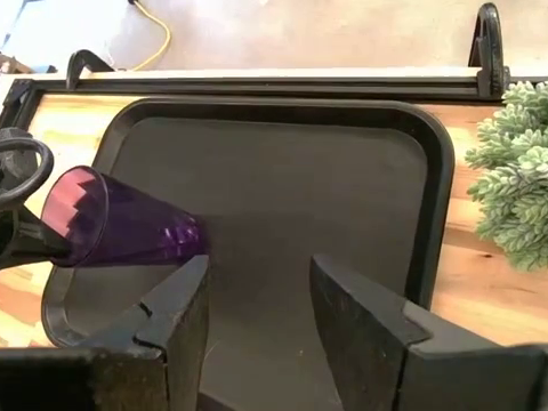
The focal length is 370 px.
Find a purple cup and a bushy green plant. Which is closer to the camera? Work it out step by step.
Purple cup: pixel (122, 228), depth ≈ 33.9 cm
Bushy green plant: pixel (531, 154), depth ≈ 21.3 cm
Comparison: 21.3 < 33.9
Answer: bushy green plant
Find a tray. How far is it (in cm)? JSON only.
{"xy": [307, 177], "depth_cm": 41.2}
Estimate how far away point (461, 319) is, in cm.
31.2
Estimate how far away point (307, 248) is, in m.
0.387
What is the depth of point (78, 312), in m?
0.494
